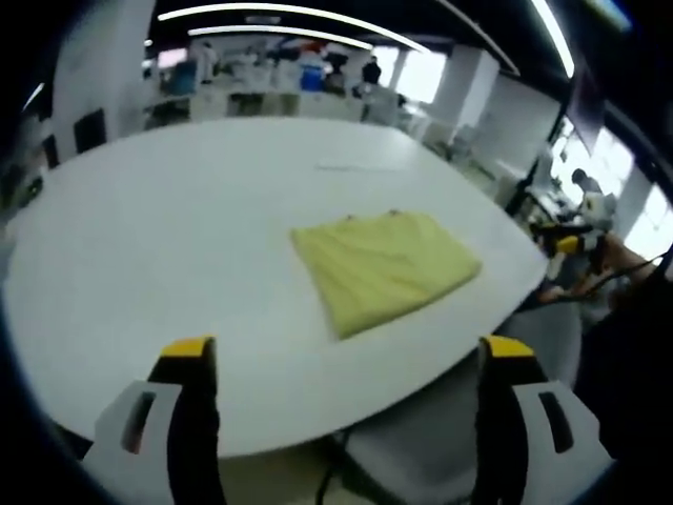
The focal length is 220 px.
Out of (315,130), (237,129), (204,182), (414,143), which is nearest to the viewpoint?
(204,182)

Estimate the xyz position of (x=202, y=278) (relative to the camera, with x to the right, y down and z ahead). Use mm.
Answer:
(-215, 47, 288)

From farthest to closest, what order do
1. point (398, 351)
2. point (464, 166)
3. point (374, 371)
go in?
1. point (464, 166)
2. point (398, 351)
3. point (374, 371)

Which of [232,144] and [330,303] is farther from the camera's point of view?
[232,144]

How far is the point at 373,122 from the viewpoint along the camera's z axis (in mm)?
2338

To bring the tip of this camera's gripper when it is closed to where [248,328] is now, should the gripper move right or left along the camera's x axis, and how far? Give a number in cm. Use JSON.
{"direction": "left", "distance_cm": 12.2}

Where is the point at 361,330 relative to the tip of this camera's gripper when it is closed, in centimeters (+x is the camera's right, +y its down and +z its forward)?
(2.6, 6.6, 17.3)

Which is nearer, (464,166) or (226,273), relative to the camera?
(226,273)

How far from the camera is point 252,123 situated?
82.1cm

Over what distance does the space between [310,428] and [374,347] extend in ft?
0.46

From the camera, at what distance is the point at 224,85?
5.524 feet

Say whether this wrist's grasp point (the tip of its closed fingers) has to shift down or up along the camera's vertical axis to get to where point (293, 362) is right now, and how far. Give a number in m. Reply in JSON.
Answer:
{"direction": "down", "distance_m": 0.091}

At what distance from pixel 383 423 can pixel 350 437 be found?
0.146ft

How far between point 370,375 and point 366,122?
2.76 meters

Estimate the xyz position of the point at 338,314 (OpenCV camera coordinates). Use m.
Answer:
(-0.009, 0.093, 0.302)

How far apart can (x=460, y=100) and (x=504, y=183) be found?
250.7 cm

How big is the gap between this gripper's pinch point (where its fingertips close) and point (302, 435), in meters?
0.17

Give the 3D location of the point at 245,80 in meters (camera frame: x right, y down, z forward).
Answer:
(-0.996, -1.674, 1.623)

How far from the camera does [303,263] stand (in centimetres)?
35.8

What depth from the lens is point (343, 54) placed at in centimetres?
364.6

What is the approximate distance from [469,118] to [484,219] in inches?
164.07

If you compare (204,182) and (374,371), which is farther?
(204,182)

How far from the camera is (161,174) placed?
44.2 centimetres

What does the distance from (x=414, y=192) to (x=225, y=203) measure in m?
0.53

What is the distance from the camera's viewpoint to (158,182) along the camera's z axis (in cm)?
41.4

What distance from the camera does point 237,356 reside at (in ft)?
0.75

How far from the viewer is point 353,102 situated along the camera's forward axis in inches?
88.09
